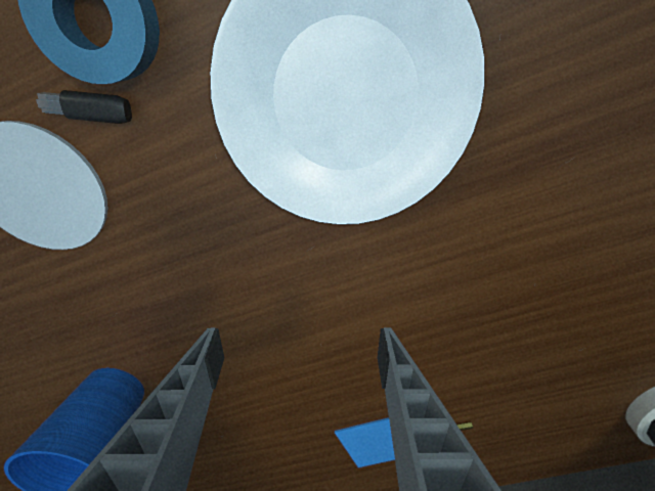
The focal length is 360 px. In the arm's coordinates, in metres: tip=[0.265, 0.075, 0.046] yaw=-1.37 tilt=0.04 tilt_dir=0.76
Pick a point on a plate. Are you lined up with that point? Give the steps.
Plate: pixel (346, 100)
Where the gripper would land: (314, 216)
Gap right in the image ≈ 0.022 m
Gap up in the image ≈ 0.076 m
Image right, in the arm's axes = (cos(yaw), sin(yaw)) = (cos(-1.37), sin(-1.37)) = (0.199, -0.980)
Image up, in the arm's axes = (-sin(yaw), cos(yaw)) = (0.980, 0.199)
Move = gap right × image right + gap up × image up = 0.022 × (0.199, -0.980) + 0.076 × (0.980, 0.199) = (0.079, -0.006) m
Target = tip + move = (0.265, 0.075) + (0.079, -0.006) = (0.344, 0.069) m
Distance to move = √(0.079² + (-0.006)²) = 0.079 m
Lined up (within 0.02 m)? 0.079 ≥ 0.02, so no
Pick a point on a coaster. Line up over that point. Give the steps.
Coaster: pixel (47, 188)
Where the gripper would land: (314, 216)
Gap right in the image ≈ -0.198 m
Gap up in the image ≈ 0.014 m
Image right, in the arm's axes = (cos(yaw), sin(yaw)) = (cos(-1.37), sin(-1.37)) = (0.199, -0.980)
Image up, in the arm's axes = (-sin(yaw), cos(yaw)) = (0.980, 0.199)
Move = gap right × image right + gap up × image up = -0.198 × (0.199, -0.980) + 0.014 × (0.980, 0.199) = (-0.026, 0.197) m
Target = tip + move = (0.265, 0.075) + (-0.026, 0.197) = (0.239, 0.272) m
Distance to move = √((-0.026)² + 0.197²) = 0.199 m
Lined up to begin with (within 0.02 m)? 0.199 ≥ 0.02, so no
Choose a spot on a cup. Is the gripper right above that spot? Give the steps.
Cup: pixel (76, 432)
Where the gripper would land: (314, 216)
Gap right in the image ≈ -0.199 m
Gap up in the image ≈ -0.175 m
Image right, in the arm's axes = (cos(yaw), sin(yaw)) = (cos(-1.37), sin(-1.37)) = (0.199, -0.980)
Image up, in the arm's axes = (-sin(yaw), cos(yaw)) = (0.980, 0.199)
Move = gap right × image right + gap up × image up = -0.199 × (0.199, -0.980) + (-0.175) × (0.980, 0.199) = (-0.211, 0.160) m
Target = tip + move = (0.265, 0.075) + (-0.211, 0.160) = (0.054, 0.235) m
Distance to move = √((-0.211)² + 0.160²) = 0.265 m
Lined up (within 0.02 m)? 0.265 ≥ 0.02, so no
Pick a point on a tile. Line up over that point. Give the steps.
Tile: pixel (368, 442)
Where the gripper would land: (314, 216)
Gap right in the image ≈ 0.060 m
Gap up in the image ≈ -0.299 m
Image right, in the arm's axes = (cos(yaw), sin(yaw)) = (cos(-1.37), sin(-1.37)) = (0.199, -0.980)
Image up, in the arm's axes = (-sin(yaw), cos(yaw)) = (0.980, 0.199)
Move = gap right × image right + gap up × image up = 0.060 × (0.199, -0.980) + (-0.299) × (0.980, 0.199) = (-0.281, -0.118) m
Target = tip + move = (0.265, 0.075) + (-0.281, -0.118) = (-0.016, -0.043) m
Distance to move = √((-0.281)² + (-0.118)²) = 0.305 m
Lined up to begin with (within 0.02 m)? 0.305 ≥ 0.02, so no
